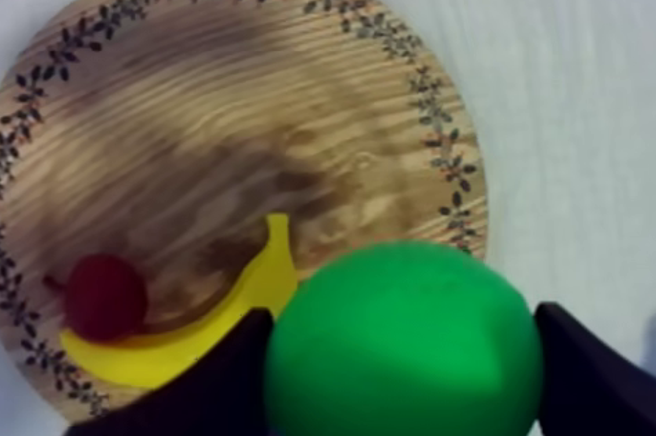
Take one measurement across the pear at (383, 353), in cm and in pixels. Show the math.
Real size ≈ 6.3 cm
Endpoints: (267, 353), (540, 353)
Size in pixels = 540 - 267 = 273 px
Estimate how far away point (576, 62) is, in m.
0.367
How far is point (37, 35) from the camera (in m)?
0.244
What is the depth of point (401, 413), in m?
0.105
